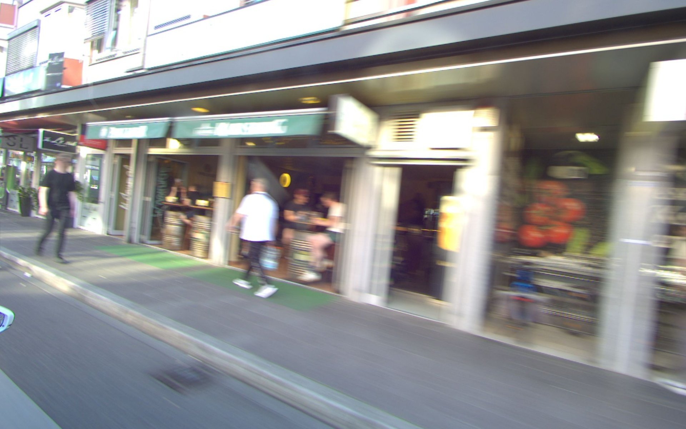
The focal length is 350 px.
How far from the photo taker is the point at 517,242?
710 centimetres

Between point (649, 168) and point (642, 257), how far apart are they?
910mm

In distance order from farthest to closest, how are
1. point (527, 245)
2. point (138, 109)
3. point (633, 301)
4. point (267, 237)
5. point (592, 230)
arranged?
1. point (138, 109)
2. point (527, 245)
3. point (592, 230)
4. point (267, 237)
5. point (633, 301)

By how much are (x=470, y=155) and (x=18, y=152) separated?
48.6ft

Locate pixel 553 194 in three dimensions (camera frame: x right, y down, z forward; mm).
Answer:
(4030, -553, 6787)

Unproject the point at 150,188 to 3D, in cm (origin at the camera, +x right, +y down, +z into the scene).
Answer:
(-487, -86, 887)

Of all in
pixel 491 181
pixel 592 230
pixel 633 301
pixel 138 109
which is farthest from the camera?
pixel 138 109

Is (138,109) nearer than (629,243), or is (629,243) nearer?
(629,243)

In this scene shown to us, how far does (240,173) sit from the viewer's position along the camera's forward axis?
735 cm

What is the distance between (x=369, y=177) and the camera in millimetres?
5489

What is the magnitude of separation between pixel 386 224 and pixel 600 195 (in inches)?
164

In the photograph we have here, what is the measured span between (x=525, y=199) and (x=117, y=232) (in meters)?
10.5

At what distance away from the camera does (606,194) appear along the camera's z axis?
637 cm

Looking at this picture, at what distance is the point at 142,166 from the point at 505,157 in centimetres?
838

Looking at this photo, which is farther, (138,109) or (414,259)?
(414,259)

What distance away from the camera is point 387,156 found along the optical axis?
5183 mm

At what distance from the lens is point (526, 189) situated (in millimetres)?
7022

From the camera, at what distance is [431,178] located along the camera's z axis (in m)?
13.2

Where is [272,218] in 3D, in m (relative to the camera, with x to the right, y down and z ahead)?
(-1.13, -0.09, 5.52)

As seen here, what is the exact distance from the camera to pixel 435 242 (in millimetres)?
9252

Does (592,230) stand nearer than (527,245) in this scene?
Yes

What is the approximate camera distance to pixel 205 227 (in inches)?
307

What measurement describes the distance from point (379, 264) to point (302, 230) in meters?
1.67
